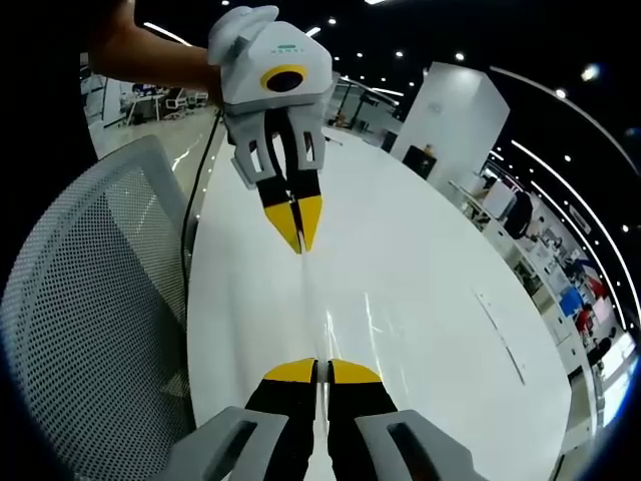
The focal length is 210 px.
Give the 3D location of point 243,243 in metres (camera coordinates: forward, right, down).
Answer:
(0.307, -0.115, -0.019)

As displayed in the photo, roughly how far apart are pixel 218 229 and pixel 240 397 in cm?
24.7

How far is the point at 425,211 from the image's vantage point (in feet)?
2.369

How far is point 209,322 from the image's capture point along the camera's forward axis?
0.203 m

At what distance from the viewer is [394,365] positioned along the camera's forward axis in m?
0.237

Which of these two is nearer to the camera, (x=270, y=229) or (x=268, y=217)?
(x=268, y=217)

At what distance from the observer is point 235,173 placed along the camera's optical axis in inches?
17.97

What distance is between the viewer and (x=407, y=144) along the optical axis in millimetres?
2024

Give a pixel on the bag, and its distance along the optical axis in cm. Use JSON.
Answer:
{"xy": [311, 316], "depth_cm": 25.7}

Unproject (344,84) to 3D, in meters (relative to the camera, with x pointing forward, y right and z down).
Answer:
(4.175, 0.643, -4.482)

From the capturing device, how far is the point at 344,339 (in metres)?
0.246

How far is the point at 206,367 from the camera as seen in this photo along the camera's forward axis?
0.167 m

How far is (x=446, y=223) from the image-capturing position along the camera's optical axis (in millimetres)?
725

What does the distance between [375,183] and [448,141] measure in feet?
6.263

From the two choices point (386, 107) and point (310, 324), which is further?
point (386, 107)

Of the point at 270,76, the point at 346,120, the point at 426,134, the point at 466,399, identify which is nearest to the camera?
the point at 270,76

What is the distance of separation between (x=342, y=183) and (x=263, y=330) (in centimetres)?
51.1

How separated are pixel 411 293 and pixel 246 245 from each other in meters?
0.290
